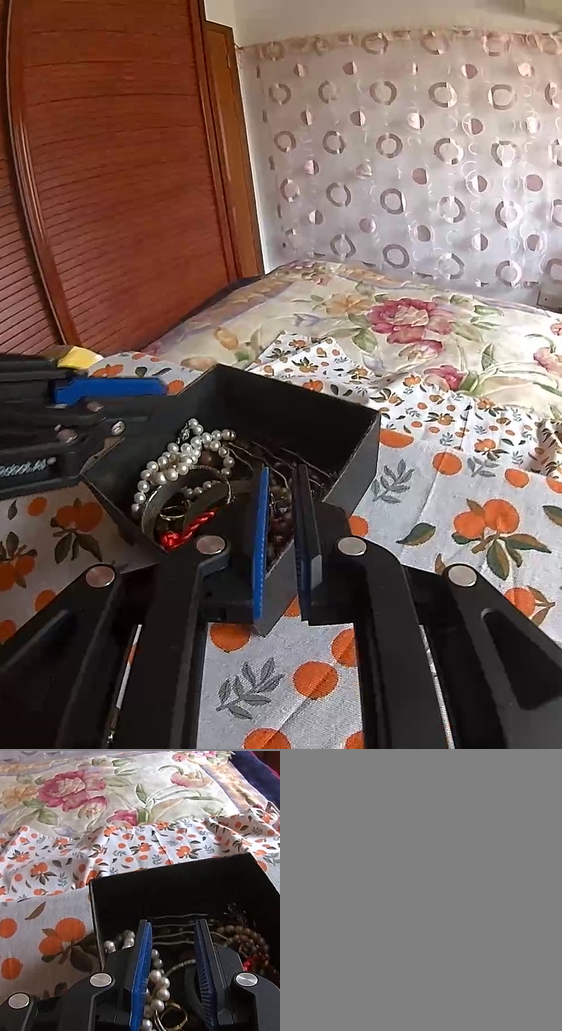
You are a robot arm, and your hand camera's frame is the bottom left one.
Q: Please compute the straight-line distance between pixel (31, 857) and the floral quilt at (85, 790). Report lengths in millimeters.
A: about 380 millimeters
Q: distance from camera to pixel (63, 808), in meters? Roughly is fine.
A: about 0.86 meters
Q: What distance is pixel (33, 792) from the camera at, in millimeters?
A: about 942 millimeters
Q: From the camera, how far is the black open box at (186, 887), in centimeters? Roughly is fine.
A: about 21 centimeters
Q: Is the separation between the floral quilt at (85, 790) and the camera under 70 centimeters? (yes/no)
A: no
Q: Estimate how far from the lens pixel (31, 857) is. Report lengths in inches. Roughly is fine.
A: about 27 inches
